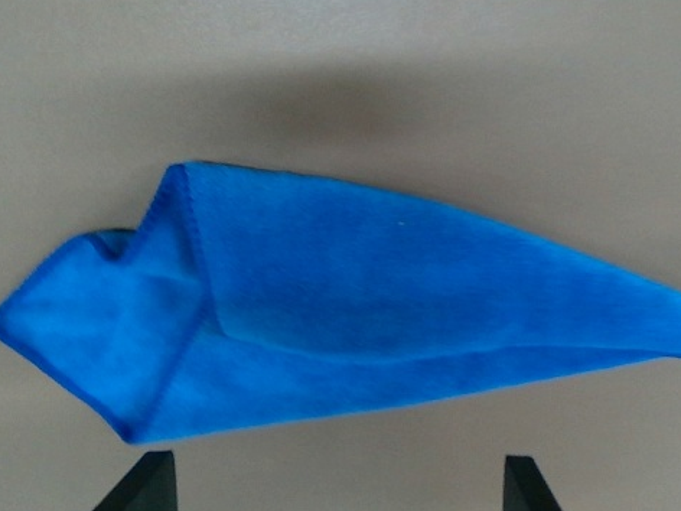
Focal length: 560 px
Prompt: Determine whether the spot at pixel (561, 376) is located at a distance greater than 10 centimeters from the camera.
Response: yep

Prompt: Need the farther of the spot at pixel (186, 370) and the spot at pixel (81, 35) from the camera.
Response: The farther one is the spot at pixel (186, 370).

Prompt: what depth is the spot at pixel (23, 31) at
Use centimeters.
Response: Depth: 23.6 centimeters.

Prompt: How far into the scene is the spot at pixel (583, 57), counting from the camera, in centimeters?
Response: Close to 23.8 centimeters.

